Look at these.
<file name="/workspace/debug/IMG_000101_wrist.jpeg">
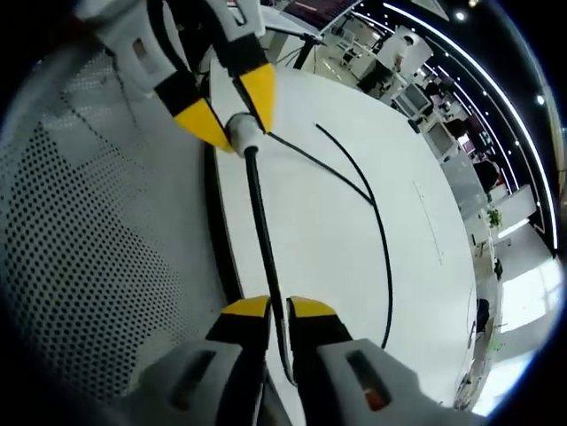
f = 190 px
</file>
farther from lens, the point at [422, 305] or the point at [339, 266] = point at [422, 305]
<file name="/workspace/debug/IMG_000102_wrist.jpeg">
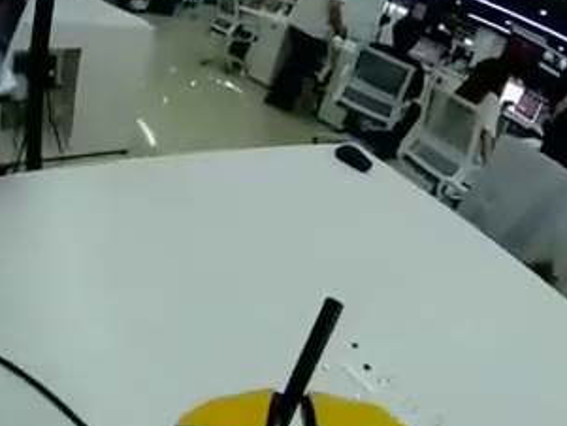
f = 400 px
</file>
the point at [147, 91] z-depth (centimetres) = 338.9
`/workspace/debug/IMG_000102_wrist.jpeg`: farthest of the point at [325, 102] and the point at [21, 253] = point at [325, 102]
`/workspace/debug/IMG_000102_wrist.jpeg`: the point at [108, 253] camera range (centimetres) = 47.2
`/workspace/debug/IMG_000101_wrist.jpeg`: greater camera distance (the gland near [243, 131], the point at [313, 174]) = point at [313, 174]
